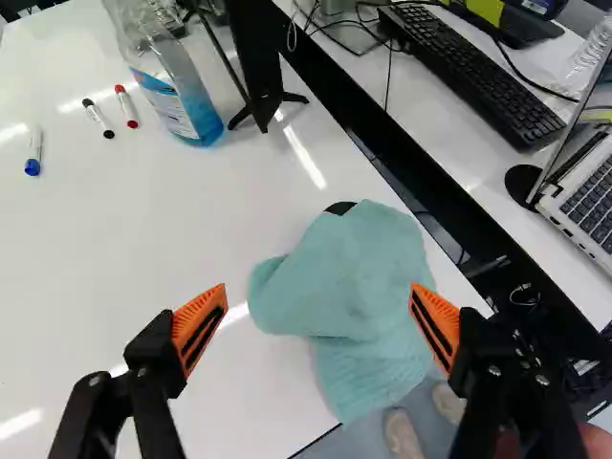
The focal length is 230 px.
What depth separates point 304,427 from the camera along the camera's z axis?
0.237 meters

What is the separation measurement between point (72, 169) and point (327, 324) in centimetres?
48.4

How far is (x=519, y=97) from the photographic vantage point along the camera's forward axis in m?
0.397

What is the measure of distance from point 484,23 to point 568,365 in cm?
107.6

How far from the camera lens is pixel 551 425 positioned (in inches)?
3.17

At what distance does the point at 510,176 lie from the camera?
355mm

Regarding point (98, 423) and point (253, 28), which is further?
point (253, 28)

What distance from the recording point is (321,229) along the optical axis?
28.0 cm

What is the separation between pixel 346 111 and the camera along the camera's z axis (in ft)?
1.600

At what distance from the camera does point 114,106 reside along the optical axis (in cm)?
42.7

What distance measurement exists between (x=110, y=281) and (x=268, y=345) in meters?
0.228

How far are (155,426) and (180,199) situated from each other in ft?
1.079

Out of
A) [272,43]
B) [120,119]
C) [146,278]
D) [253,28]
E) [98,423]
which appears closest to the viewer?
[98,423]

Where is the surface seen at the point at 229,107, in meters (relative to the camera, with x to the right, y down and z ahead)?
(-0.161, -0.245, 0.423)

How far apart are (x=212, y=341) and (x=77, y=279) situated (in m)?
0.210

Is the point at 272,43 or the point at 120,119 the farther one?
the point at 120,119

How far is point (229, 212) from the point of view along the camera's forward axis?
338 mm

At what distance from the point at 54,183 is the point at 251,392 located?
45.4cm

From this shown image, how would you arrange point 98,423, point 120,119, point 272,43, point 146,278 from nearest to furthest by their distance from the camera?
point 98,423, point 272,43, point 146,278, point 120,119

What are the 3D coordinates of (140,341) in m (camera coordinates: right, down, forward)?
(-0.081, 0.047, 0.104)

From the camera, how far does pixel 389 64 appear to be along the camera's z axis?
17.42 inches

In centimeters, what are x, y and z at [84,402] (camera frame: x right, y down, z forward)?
(-9.5, 6.7, 9.0)

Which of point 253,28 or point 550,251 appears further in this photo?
point 550,251
